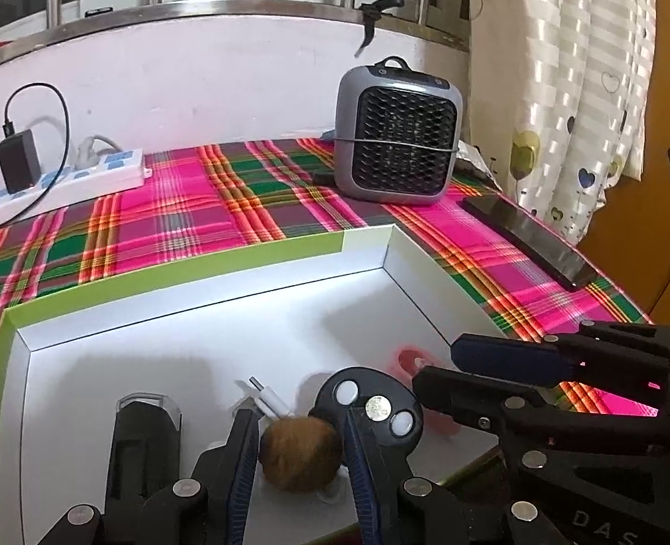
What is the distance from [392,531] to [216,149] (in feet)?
1.582

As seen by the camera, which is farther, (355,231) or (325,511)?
(355,231)

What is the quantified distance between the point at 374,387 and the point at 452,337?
0.250 feet

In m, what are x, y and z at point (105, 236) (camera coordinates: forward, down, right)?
(0.256, -0.037, -0.192)

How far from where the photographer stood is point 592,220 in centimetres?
80.8

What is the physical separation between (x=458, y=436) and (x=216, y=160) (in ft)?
1.323

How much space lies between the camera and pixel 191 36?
372 millimetres

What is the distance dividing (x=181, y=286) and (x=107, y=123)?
367mm

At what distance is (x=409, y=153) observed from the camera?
12.46 inches

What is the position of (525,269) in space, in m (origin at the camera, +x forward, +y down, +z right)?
(0.295, -0.009, 0.175)

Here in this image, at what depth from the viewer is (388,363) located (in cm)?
18.3

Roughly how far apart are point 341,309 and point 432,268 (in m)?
0.059

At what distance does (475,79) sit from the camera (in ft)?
1.551

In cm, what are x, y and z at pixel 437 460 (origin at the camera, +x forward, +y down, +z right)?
(14.0, 8.3, 4.9)

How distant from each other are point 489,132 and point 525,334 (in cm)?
38.9

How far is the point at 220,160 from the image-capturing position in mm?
416

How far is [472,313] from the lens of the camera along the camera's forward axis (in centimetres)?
18.0

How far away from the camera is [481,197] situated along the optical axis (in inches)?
15.48

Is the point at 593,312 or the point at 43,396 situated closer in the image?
the point at 43,396

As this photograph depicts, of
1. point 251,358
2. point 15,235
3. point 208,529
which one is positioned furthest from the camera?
point 15,235

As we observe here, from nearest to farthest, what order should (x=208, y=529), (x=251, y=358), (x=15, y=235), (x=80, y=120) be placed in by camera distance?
1. (x=208, y=529)
2. (x=251, y=358)
3. (x=15, y=235)
4. (x=80, y=120)

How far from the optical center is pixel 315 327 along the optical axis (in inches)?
7.75
